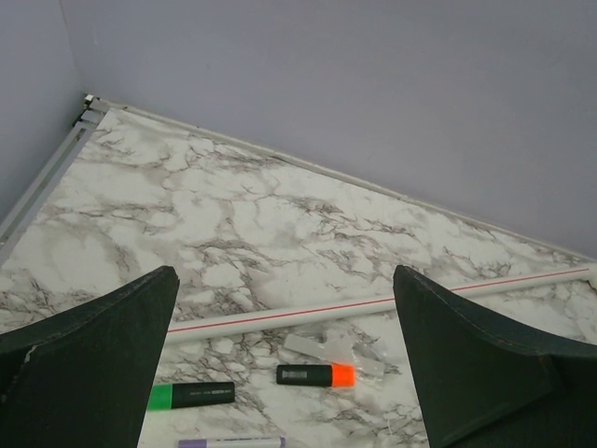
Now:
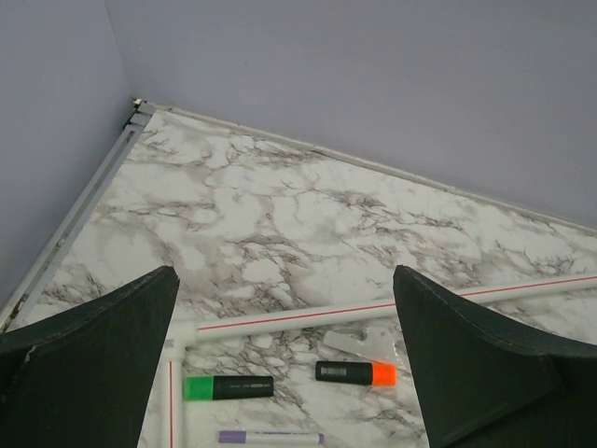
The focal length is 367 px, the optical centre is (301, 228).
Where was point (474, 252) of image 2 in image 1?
[425, 257]
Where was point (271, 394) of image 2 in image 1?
[232, 400]
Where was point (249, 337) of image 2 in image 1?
[209, 343]
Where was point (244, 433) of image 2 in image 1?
[205, 441]
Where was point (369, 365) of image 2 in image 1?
[329, 367]
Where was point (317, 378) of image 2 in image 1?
[278, 382]
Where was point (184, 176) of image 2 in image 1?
[140, 178]
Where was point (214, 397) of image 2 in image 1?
[172, 405]
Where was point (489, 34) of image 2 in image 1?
[441, 55]
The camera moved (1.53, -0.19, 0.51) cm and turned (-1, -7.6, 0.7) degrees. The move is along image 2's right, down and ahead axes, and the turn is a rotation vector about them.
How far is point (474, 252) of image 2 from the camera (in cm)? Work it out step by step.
Match in image 1: (425, 257)
Lens distortion: small
Without the rotation = (425, 257) rotated by (1, 7.6, -0.7) degrees = (482, 250)
Parallax in x = 482 - 474 = 8 px, too small to triangulate
Estimated depth ≈ 61.3 cm
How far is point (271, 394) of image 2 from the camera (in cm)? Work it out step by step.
Match in image 1: (232, 400)
Lens distortion: small
Without the rotation = (232, 400) rotated by (1, 7.6, -0.7) degrees = (284, 390)
Parallax in x = 284 - 271 = 13 px
Pixels from centre = 284 - 301 = -17 px
Depth = (focal length · move right - pixels from centre · move ahead) / parallax = (367 · 1.53 - (-17) · 0.51) / 13 = (561.51 - (-8.67)) / 13 = 570.18 / 13 = 43.9 cm
